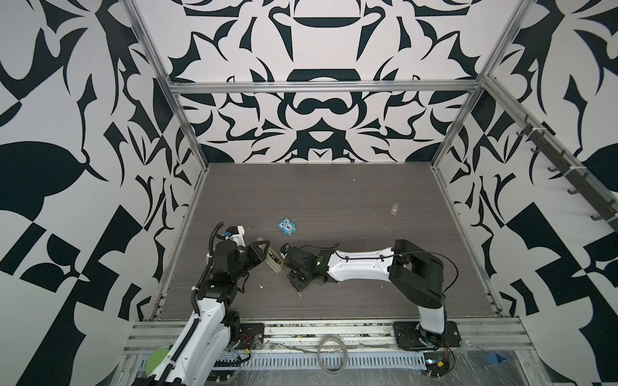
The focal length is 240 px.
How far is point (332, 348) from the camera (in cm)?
73.8
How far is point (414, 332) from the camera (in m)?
0.76
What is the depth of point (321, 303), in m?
0.82
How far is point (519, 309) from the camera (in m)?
0.79
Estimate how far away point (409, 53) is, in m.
0.87
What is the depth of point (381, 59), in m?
0.89
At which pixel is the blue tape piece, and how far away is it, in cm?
(494, 359), 68.7 cm
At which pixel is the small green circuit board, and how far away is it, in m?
(436, 364), 0.715 m
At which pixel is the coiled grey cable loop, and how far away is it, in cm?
(319, 360), 72.3 cm
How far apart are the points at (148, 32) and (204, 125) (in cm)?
37.2
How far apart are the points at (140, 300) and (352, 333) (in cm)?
70.0
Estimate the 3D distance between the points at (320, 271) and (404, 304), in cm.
39.6
